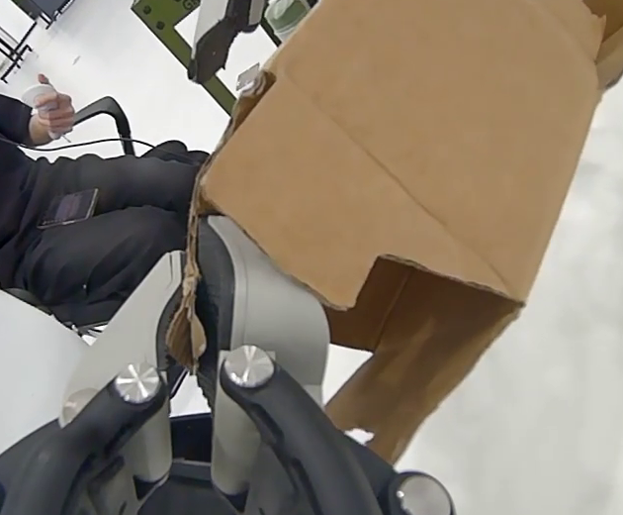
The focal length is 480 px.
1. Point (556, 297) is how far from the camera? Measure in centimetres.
30.8 centimetres.
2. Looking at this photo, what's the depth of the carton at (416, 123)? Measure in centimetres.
11.3 centimetres.
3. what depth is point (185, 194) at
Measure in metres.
0.835 metres.
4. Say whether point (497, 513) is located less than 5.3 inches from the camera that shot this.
No.
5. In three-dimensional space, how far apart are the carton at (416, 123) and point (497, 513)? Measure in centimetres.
23.8 centimetres.
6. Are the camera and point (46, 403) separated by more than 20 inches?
No.
